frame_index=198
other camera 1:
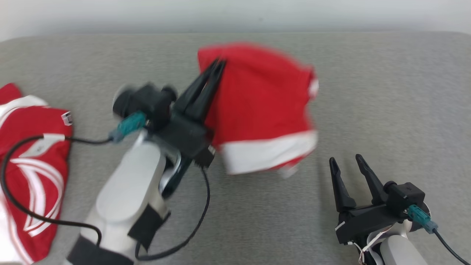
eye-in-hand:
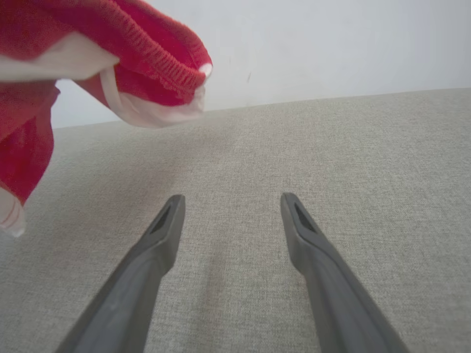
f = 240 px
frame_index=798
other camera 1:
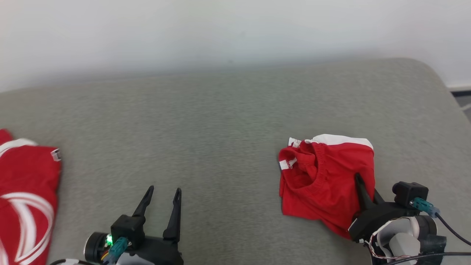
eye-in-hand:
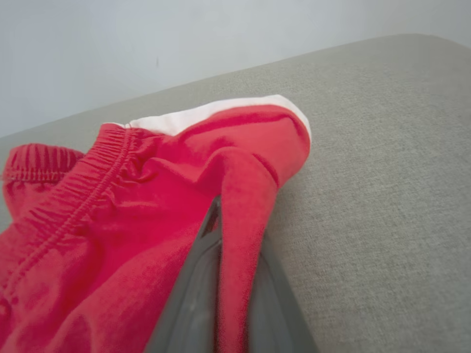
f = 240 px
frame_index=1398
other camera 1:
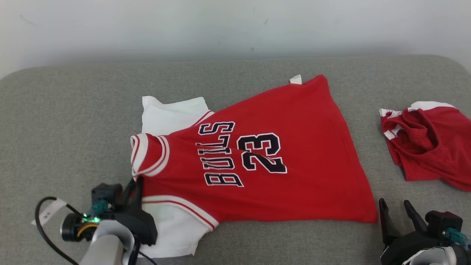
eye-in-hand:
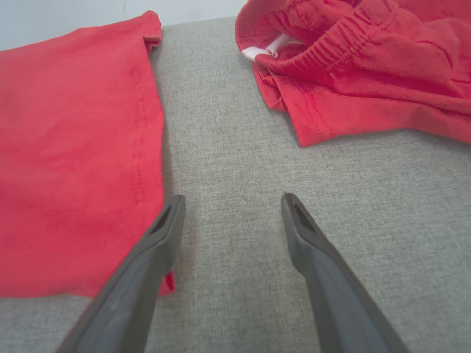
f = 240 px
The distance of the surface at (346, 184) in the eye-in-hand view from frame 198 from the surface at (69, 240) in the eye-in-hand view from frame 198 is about 203 mm.
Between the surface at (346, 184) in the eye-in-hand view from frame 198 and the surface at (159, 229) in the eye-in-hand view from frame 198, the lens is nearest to the surface at (159, 229) in the eye-in-hand view from frame 198.
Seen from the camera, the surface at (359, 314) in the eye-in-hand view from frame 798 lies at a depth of 105 mm.
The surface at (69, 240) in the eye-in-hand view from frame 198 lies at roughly 169 mm from the camera.
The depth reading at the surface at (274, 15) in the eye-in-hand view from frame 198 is 425 mm.
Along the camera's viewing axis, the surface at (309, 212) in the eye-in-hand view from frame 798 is 145 mm out.
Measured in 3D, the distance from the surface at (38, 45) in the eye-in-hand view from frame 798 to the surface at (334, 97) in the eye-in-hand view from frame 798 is 543 mm.
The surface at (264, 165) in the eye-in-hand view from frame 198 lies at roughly 210 mm from the camera.
